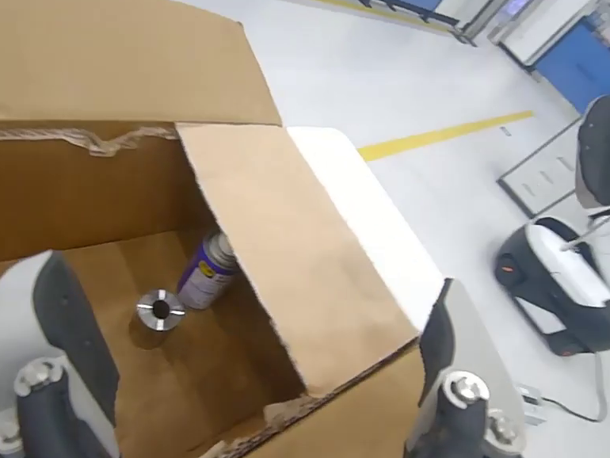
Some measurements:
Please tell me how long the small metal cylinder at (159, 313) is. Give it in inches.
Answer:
2.3
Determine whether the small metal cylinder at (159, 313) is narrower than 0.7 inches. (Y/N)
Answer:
N
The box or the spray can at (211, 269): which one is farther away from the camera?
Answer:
spray can
